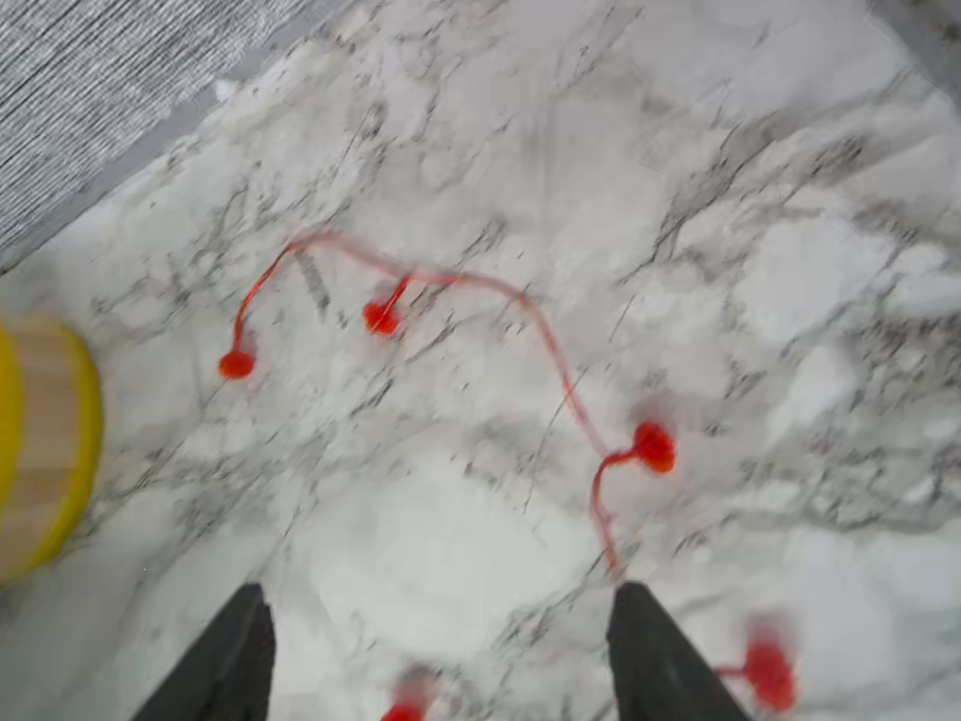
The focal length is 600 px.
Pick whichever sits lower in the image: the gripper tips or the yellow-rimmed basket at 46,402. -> The gripper tips are lower in the image.
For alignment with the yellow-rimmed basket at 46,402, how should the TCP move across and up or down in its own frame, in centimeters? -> Move the gripper 24.3 cm left and 13.6 cm down.
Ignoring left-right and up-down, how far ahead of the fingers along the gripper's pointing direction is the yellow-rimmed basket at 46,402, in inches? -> 9.2 in forward.
